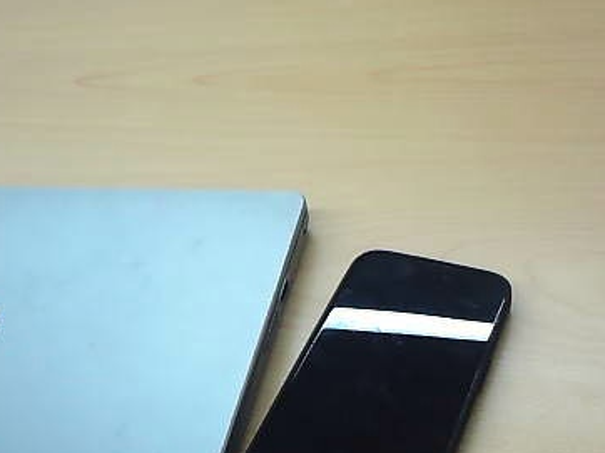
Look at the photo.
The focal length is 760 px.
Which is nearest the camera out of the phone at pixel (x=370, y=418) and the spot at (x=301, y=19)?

The phone at pixel (x=370, y=418)

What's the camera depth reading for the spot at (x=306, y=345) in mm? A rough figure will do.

352 millimetres

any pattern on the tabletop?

It has a faint, light wood grain running roughly side to side.

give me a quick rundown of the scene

A closed silvery laptop and a black phone are lying next to each other on a light wooden surface. Both run off the bottom of the picture, and the upper part is just bare tabletop. The phone has a bright reflection across its dark face.

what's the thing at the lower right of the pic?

A black phone

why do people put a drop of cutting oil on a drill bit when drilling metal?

It cools and lubricates the bit so it cuts more easily and stays sharp longer.

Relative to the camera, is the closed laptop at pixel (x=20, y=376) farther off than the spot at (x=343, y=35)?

No

